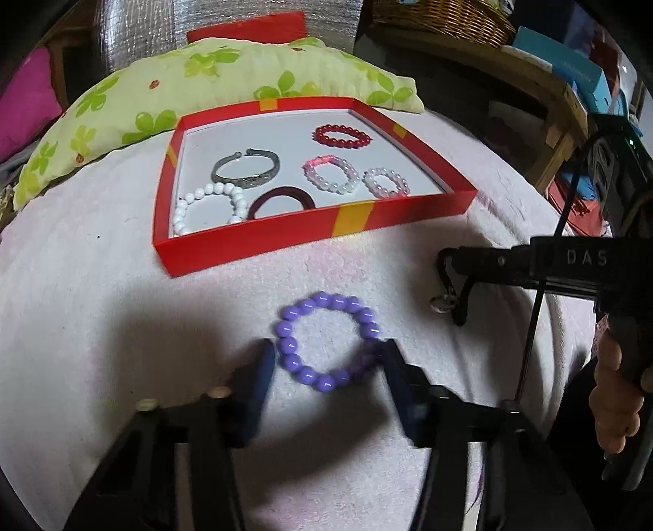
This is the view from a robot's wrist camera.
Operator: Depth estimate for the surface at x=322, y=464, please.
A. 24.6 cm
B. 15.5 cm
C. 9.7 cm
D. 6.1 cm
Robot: C
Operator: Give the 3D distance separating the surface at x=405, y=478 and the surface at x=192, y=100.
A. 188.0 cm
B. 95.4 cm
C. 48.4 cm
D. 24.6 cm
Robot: C
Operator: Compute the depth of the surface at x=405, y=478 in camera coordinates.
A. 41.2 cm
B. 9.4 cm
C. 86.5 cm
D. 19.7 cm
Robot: B
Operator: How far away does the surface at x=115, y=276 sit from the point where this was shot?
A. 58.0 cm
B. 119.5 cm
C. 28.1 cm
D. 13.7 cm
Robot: D
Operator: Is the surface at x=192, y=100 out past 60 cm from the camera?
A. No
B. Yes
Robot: A
